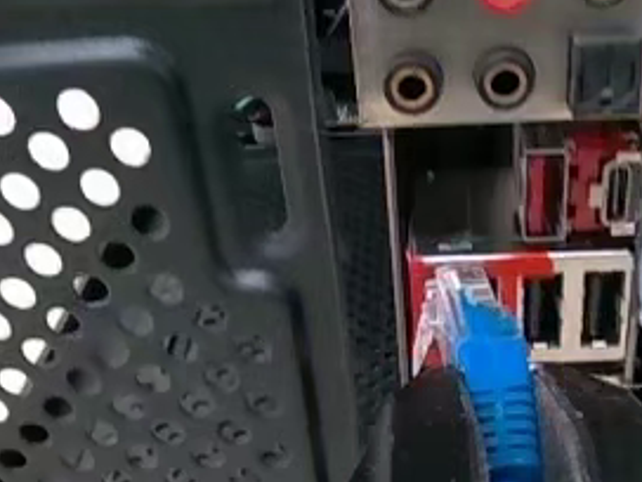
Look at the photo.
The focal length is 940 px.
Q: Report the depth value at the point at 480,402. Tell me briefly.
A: The camera sees the point at 480,402 at a depth of 8.9 cm.
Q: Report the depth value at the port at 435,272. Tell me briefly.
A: The camera sees the port at 435,272 at a depth of 12.8 cm.
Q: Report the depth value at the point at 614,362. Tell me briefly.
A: The camera sees the point at 614,362 at a depth of 13.5 cm.
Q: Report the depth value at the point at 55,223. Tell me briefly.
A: The camera sees the point at 55,223 at a depth of 12.5 cm.
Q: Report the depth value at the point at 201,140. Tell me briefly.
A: The camera sees the point at 201,140 at a depth of 11.9 cm.
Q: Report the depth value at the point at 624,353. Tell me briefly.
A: The camera sees the point at 624,353 at a depth of 13.4 cm.
